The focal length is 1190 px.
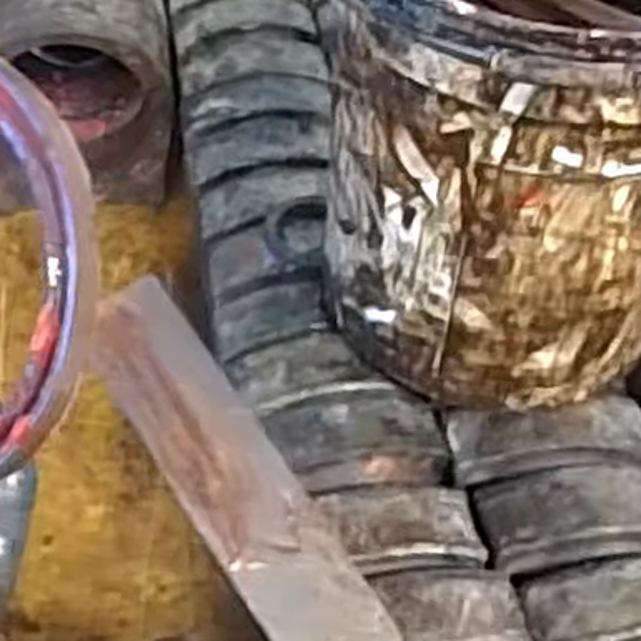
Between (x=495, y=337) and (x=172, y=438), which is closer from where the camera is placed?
(x=172, y=438)

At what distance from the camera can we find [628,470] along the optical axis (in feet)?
2.951

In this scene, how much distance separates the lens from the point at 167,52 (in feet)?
4.140

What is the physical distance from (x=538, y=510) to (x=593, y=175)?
262mm

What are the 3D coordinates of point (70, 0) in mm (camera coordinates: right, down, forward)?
(-253, -324, 1192)

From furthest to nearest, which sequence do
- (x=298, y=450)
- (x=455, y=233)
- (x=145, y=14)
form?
1. (x=145, y=14)
2. (x=298, y=450)
3. (x=455, y=233)

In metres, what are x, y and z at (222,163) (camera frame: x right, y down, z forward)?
(-0.094, -0.149, 1.131)

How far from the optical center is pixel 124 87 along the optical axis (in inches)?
52.97

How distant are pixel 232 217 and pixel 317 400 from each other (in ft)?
0.781

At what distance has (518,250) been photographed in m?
0.786

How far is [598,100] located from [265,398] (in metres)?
0.376

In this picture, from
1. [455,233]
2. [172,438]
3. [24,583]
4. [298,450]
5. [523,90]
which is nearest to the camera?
[172,438]

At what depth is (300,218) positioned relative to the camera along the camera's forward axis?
41.54 inches

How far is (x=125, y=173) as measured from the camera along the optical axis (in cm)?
132.5

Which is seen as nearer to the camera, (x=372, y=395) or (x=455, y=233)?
(x=455, y=233)

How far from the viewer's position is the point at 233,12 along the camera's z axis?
4.203 ft

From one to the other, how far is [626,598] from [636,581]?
0.014 m

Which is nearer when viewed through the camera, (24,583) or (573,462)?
(573,462)

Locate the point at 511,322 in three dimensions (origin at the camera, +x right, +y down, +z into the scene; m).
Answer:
(0.133, 0.001, 0.840)

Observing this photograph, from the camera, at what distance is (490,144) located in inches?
28.65

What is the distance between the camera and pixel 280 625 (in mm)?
375

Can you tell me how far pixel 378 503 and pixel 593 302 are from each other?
0.207 metres

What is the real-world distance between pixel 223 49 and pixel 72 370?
2.987 ft
